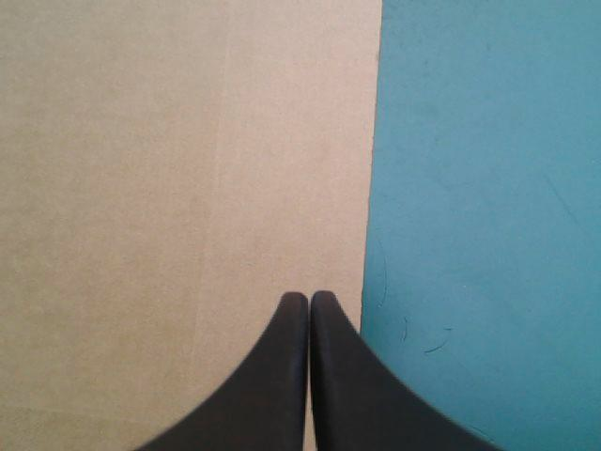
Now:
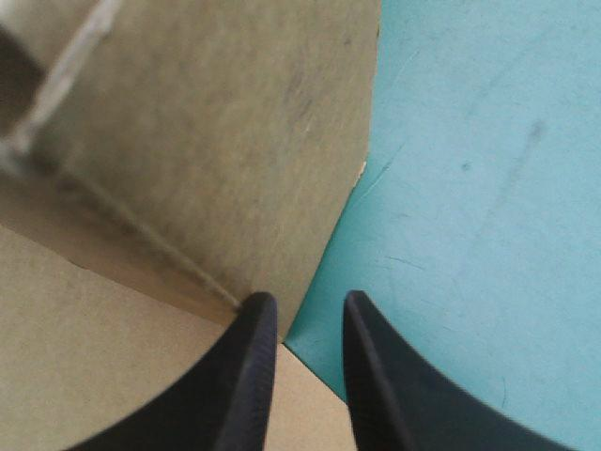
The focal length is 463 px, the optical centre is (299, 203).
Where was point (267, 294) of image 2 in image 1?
on the gripper
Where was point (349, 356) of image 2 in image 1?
on the gripper
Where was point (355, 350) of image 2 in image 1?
on the gripper
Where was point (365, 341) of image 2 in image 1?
on the gripper
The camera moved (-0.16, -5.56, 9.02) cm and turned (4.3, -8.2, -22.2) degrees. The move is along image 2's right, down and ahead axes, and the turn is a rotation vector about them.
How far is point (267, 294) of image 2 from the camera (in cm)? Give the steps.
In image 1: it moves with the camera, so can't triangulate
Depth ≈ 11.6 cm
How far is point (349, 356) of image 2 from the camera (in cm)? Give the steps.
In image 1: it moves with the camera, so can't triangulate
Depth ≈ 10.5 cm
